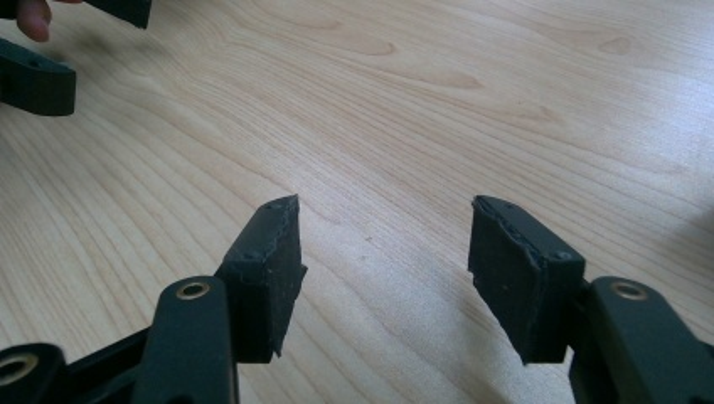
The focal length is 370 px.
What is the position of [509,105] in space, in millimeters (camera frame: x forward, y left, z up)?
(161, -67, 42)

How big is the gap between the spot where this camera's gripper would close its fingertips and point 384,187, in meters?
0.04

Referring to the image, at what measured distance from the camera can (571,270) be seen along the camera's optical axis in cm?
6.7

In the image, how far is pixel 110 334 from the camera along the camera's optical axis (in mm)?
127

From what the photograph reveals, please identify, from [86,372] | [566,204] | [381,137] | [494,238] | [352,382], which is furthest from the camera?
[381,137]

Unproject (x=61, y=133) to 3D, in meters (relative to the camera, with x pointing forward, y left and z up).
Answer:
(0.191, 0.155, 0.036)

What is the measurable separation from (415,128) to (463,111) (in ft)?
0.08

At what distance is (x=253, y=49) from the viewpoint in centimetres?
20.9

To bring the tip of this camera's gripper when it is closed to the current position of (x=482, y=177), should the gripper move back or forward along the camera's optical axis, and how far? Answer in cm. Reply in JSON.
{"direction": "forward", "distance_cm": 3.0}

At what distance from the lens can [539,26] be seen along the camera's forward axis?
0.19 m

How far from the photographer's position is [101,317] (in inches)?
5.16

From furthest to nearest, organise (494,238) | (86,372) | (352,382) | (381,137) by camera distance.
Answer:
(381,137) → (352,382) → (494,238) → (86,372)

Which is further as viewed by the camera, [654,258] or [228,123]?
[228,123]

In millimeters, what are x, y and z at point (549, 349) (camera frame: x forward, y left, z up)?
(72, -38, -29)

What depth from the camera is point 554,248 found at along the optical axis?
7.1 cm

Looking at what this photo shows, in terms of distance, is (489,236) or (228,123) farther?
(228,123)

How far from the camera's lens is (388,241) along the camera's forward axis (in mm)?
133

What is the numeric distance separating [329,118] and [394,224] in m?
0.06

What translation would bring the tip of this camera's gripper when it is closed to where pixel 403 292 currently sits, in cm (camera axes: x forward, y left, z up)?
(1.0, -0.7, -2.4)

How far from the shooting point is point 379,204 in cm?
14.1

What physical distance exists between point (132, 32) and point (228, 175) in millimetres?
155

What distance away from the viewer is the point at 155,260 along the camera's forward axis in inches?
5.57

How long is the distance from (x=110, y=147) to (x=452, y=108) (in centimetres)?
16.6

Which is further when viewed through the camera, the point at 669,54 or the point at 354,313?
the point at 669,54

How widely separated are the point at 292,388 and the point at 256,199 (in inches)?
2.88

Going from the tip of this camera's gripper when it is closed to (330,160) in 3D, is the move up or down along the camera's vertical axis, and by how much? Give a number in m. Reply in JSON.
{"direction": "up", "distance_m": 0.024}

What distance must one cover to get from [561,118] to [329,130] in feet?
0.33
